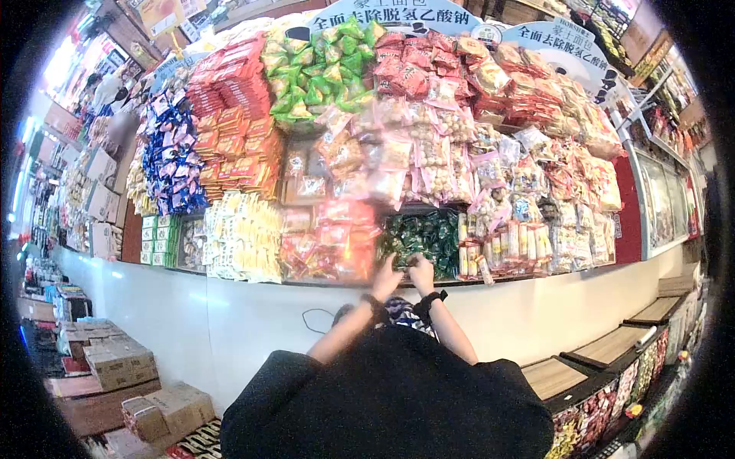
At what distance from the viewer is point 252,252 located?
63.9 cm

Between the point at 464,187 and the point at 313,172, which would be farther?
the point at 313,172

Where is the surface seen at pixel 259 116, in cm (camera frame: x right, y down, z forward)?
(-33.7, -34.4, 63.7)

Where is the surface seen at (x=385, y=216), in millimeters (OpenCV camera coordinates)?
(66, -27, 760)

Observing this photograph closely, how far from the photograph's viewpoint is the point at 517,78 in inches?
19.91

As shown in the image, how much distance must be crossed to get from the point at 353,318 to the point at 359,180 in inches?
14.97

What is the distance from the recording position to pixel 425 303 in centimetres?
57.6

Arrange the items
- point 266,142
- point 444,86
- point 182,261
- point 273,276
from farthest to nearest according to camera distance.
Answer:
1. point 182,261
2. point 273,276
3. point 266,142
4. point 444,86

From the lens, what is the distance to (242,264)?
2.000ft

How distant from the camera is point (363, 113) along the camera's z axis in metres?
0.62

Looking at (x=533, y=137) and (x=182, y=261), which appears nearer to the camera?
(x=533, y=137)

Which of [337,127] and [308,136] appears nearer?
[337,127]

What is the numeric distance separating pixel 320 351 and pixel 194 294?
1.91 m

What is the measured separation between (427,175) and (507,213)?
0.28 meters

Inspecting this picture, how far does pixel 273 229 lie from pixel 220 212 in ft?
0.64

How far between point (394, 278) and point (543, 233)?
51.3 centimetres

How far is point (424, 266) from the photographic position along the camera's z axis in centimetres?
63.7

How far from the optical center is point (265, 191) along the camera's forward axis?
0.69 meters

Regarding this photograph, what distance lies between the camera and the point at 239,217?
25.43 inches

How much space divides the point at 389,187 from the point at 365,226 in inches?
5.05

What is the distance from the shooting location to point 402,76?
531 mm

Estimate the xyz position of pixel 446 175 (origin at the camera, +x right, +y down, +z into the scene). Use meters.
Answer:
(0.225, -0.136, 0.611)

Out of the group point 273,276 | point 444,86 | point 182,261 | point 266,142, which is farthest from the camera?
point 182,261
